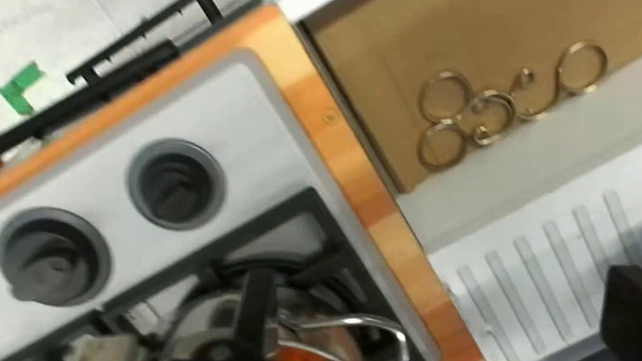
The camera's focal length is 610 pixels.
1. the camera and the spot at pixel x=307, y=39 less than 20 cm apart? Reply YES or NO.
NO
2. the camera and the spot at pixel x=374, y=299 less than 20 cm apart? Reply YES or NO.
NO
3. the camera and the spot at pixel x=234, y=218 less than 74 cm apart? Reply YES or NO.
YES
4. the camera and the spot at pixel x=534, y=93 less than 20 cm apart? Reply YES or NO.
NO
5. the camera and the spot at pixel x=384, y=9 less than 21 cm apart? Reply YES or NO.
NO
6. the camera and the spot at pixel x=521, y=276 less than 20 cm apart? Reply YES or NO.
NO
